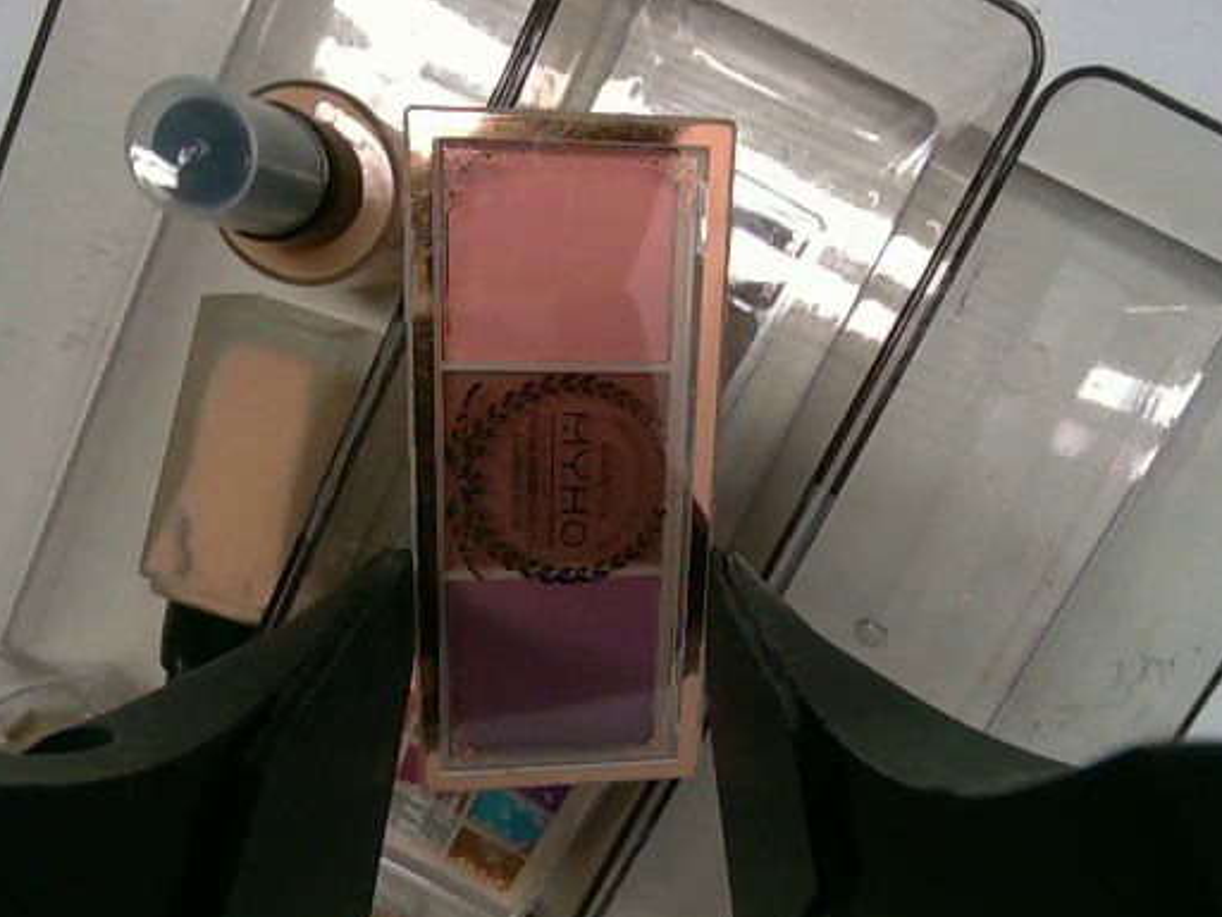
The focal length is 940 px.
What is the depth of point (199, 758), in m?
0.07
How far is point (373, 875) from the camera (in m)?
0.11
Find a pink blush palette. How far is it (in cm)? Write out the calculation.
Position in the image: (566, 247)
Opposite edges: (570, 118), (570, 782)
Size in pixels = 782 - 118 = 664 px
True size: about 10.1 cm
Depth = focal length * true size / size in pixels = 940 * 10.1 / 664 = 14.3 cm
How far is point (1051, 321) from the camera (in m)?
0.21
